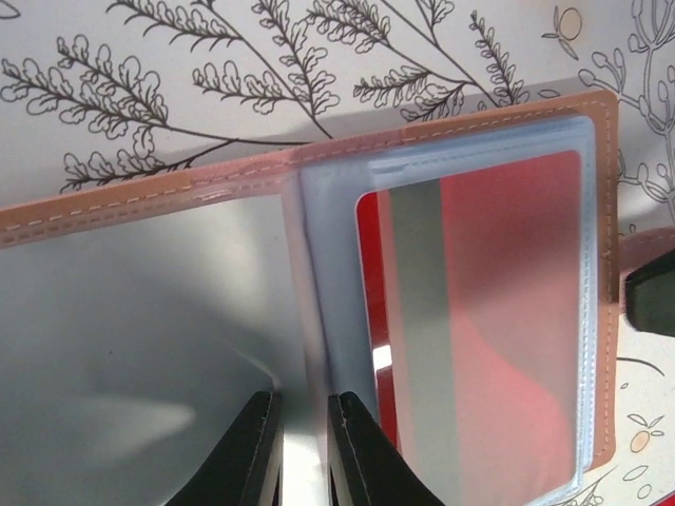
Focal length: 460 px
Do you think point (436, 263) or point (24, 261) is closer to the camera? Answer: Point (24, 261).
Do you think point (470, 290) or point (145, 292) is closer to the camera? Answer: Point (145, 292).
How far is point (313, 143) from me, looking through this camera? Report lengths in inches. A rough figure will do. Answer: Maybe 3 inches.
Does the gap between the lens and point (305, 94) exceed 7 inches? Answer: nope
please estimate depth for point (392, 102)
Report lengths in inches. A rough figure will do. Answer: Somewhere near 4 inches.
Taking depth into account, what's the distance between point (470, 290) and point (145, 292)? Report lengths in inches. A rough figure will do. Answer: Approximately 3 inches.
